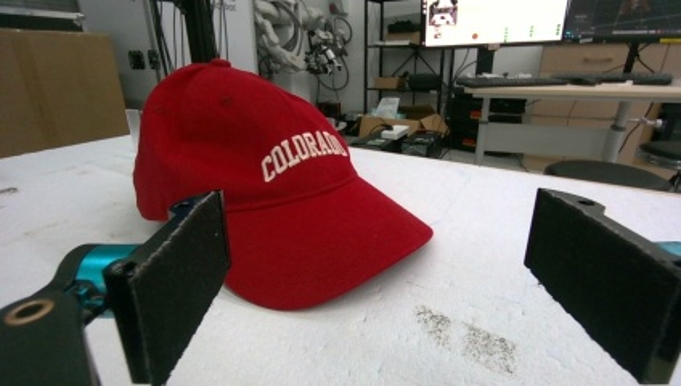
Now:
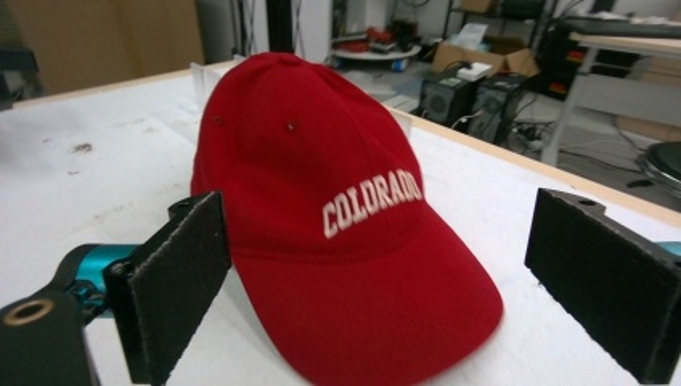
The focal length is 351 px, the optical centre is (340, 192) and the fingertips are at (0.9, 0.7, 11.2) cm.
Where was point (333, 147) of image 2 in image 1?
[264, 111]
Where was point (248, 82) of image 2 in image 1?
[184, 81]
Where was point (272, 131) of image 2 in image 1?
[209, 107]
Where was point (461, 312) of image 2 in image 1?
[394, 227]
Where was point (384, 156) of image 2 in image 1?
[310, 120]
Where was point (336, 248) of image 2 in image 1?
[277, 192]
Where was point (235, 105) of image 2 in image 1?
[173, 98]
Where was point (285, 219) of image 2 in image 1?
[227, 175]
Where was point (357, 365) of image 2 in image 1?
[307, 277]
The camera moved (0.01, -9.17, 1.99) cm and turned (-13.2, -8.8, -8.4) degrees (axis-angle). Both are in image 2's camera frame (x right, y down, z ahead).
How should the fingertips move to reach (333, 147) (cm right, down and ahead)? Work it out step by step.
In image 1: (264, 111)
Lens distortion: small
Without the rotation = (264, 111) rotated by (13.2, 8.8, 8.4) degrees = (335, 15)
Disparity in y = 15 - 147 = -132 px
Pixels from centre = 15 - 192 = -177 px
Depth = (focal length * move down - pixels from centre * move ahead) / disparity = (351 * (-9.17) - (-177) * 1.99) / (-132) = (-3218.67 - (-352.23)) / (-132) = -2866.44 / (-132) = 21.7 cm
Right of the camera = (x - centre x) * depth / focal length = (333 - 340) * 21.7 / 351 = -0.4 cm
Down from the camera = (y - centre y) * depth / focal length = (147 - 192) * 21.7 / 351 = -2.8 cm
From the fingertips = (right, down, depth) - fingertips = (-0.4, -2.8, 21.7) - (0.9, 0.7, 11.2) = (-1.3, -3.5, 10.5) cm
Would the fingertips close on that exact spot? no
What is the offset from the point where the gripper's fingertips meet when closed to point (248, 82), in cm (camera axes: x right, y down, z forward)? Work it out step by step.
In image 1: (184, 81)
Lens distortion: small
Without the rotation = (184, 81) rotated by (13.2, 8.8, 8.4) degrees = (256, -28)
Disparity in y = -28 - 82 = -110 px
Pixels from centre = -28 - 192 = -220 px
Depth = (focal length * move down - pixels from centre * move ahead) / disparity = (351 * (-9.17) - (-220) * 1.99) / (-110) = (-3218.67 - (-437.8)) / (-110) = -2780.87 / (-110) = 25.3 cm
Right of the camera = (x - centre x) * depth / focal length = (248 - 340) * 25.3 / 351 = -6.6 cm
Down from the camera = (y - centre y) * depth / focal length = (82 - 192) * 25.3 / 351 = -7.9 cm
From the fingertips = (right, down, depth) - fingertips = (-6.6, -7.9, 25.3) - (0.9, 0.7, 11.2) = (-7.5, -8.6, 14.1) cm
Would the fingertips close on that exact spot? no
